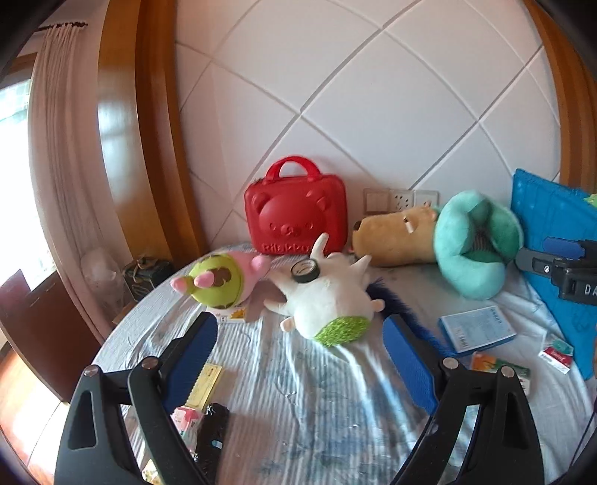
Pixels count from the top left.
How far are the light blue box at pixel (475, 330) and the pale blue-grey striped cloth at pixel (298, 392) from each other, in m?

I get 0.361 m.

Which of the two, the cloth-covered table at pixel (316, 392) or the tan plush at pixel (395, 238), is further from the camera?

It would be the tan plush.

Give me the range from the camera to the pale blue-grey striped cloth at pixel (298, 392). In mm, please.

That's 323 mm.

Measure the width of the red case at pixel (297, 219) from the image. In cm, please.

Something like 29.7 cm.

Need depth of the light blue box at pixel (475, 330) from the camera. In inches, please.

13.3 in, roughly.

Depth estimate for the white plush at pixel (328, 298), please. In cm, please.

It's 38.9 cm away.

